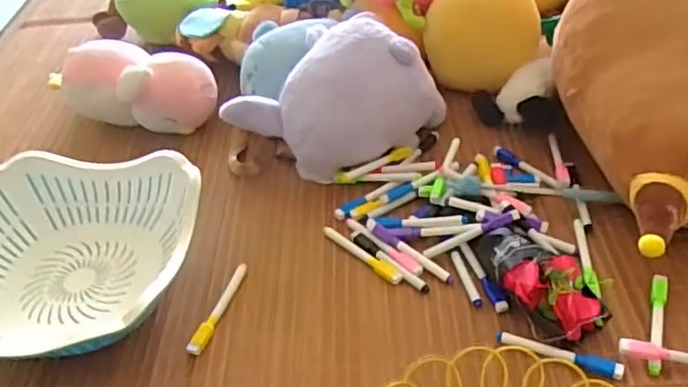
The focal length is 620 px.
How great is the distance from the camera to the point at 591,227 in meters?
0.680

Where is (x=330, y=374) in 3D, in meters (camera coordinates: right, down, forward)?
(-0.012, 0.168, 0.573)

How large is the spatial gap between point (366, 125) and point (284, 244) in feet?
0.576

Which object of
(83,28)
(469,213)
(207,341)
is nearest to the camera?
(207,341)

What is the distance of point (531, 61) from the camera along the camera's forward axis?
2.771ft

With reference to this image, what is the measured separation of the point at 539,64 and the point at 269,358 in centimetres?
52.3

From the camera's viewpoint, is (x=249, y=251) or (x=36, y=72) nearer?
(x=249, y=251)

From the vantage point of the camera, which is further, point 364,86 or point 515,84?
point 515,84

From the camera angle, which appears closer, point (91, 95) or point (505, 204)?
point (505, 204)

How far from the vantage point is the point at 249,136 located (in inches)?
33.94

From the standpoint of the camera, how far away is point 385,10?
0.882 m

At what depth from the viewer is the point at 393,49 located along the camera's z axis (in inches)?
29.19

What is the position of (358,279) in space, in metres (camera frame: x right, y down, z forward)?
(0.016, 0.091, 0.651)

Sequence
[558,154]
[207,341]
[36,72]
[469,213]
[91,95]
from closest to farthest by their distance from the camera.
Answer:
[207,341] → [469,213] → [558,154] → [91,95] → [36,72]

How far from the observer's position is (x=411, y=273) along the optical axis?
64.6 cm

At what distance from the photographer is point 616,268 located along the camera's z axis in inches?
24.98

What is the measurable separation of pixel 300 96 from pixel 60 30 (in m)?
0.692

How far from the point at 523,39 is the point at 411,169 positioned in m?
0.253

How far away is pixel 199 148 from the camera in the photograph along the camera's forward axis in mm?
856

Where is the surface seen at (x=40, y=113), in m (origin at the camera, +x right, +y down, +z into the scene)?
(-0.458, -0.121, 0.951)

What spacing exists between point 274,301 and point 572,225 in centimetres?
33.8

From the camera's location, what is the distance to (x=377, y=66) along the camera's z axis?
0.732m

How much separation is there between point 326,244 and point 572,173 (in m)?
0.305
